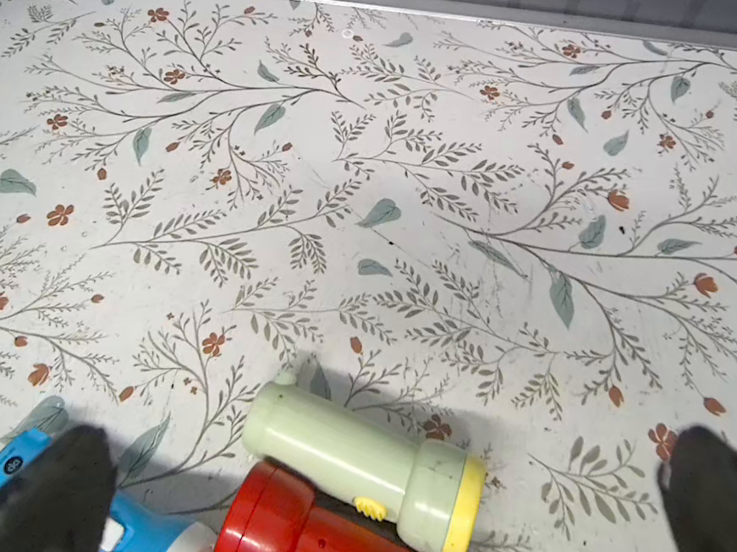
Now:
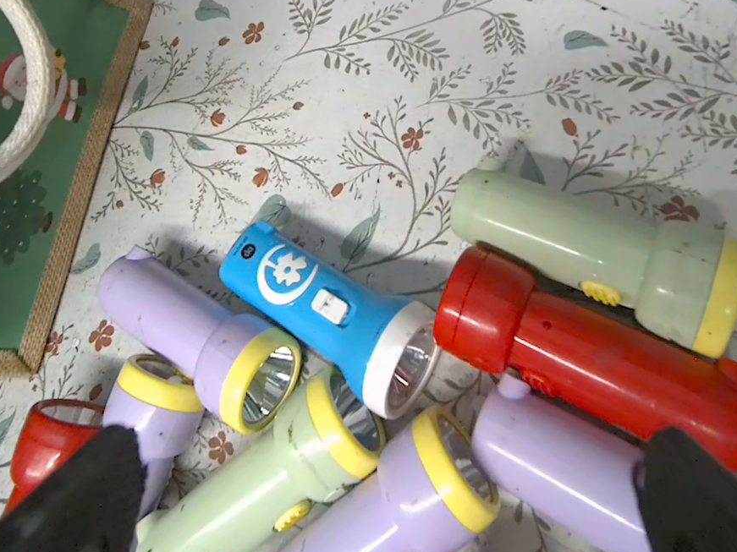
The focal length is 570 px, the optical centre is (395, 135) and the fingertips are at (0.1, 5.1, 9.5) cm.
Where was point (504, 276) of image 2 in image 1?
[287, 492]
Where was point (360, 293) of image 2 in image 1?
[138, 514]
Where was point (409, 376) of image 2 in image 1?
out of view
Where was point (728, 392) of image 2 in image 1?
out of view
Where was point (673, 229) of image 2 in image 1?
[430, 447]
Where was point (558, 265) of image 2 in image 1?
[335, 481]
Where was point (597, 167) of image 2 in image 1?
[376, 385]
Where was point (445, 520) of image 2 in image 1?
out of view
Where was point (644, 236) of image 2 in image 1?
[408, 453]
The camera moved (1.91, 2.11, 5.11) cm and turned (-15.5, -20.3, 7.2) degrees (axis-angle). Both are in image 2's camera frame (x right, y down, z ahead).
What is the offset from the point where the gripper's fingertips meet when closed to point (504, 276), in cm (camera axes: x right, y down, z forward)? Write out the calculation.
In image 1: (287, 492)
Lens distortion: small, but non-square pixels can throw off triangulation
Depth by eye: about 23.9 cm
Right of the camera: about 4.6 cm
Down from the camera: about 5.5 cm
Offset = (right, down, depth) - fingertips = (4.6, 5.5, 23.9) - (0.1, 5.1, 9.5) = (4.5, 0.4, 14.4) cm
If I closed now, would that point be between the fingertips? no
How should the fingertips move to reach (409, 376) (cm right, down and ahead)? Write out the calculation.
In image 1: out of view, so can't triangulate
Depth by eye: about 25.0 cm
Right of the camera: about 0.6 cm
Down from the camera: about 9.9 cm
Offset = (right, down, depth) - fingertips = (0.6, 9.9, 25.0) - (0.1, 5.1, 9.5) = (0.5, 4.8, 15.5) cm
If I closed now, would that point be between the fingertips? no
